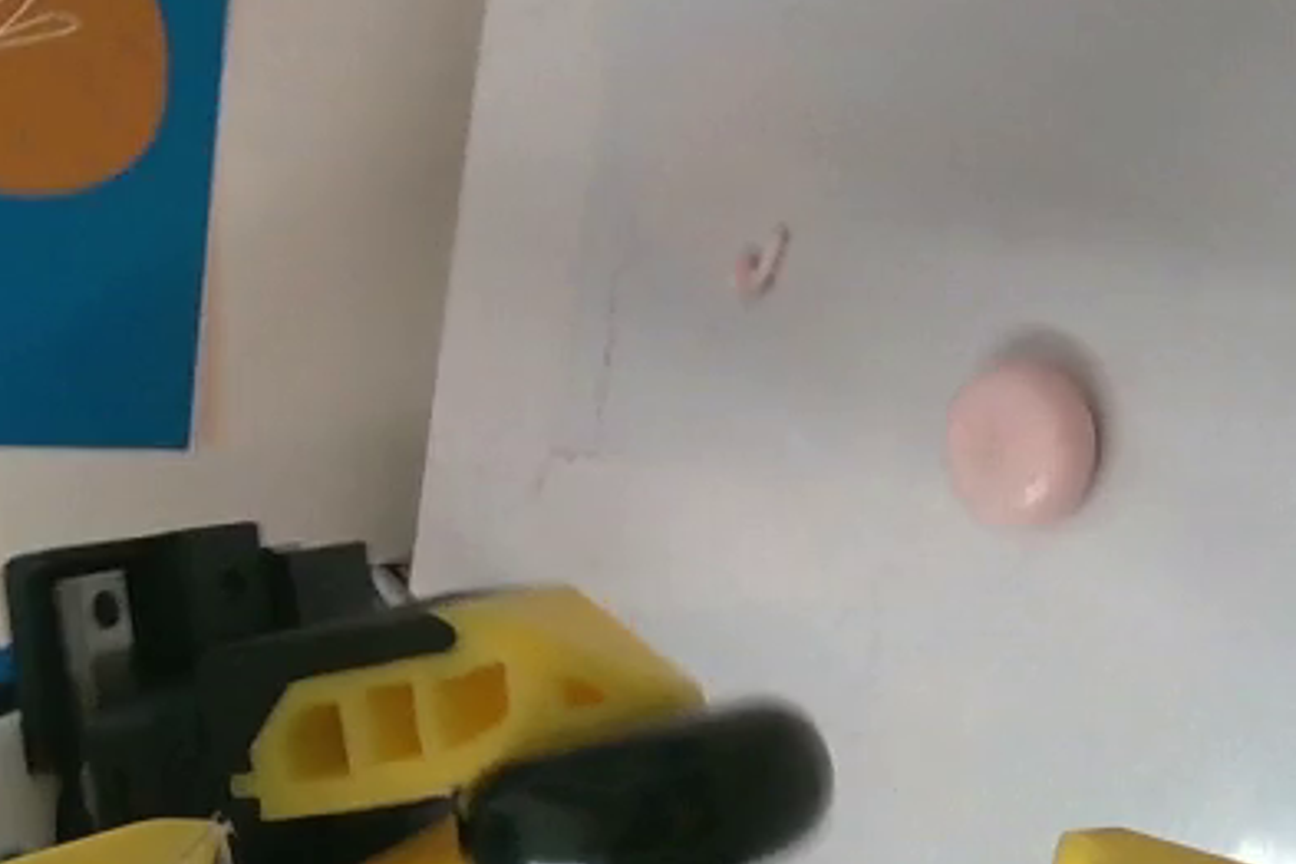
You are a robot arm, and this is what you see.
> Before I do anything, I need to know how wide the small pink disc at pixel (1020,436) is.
The width of the small pink disc at pixel (1020,436) is 0.043 meters.
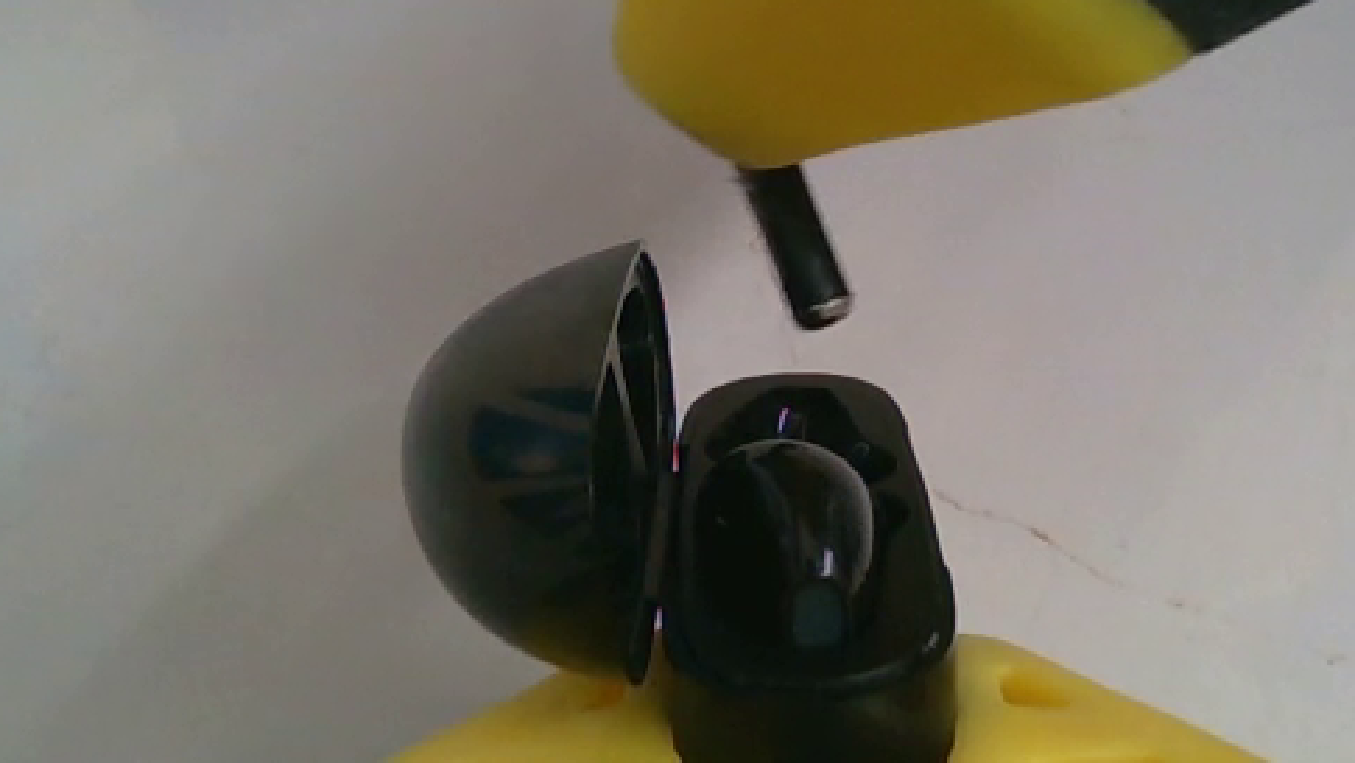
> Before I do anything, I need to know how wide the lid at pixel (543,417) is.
The width of the lid at pixel (543,417) is 0.020 meters.
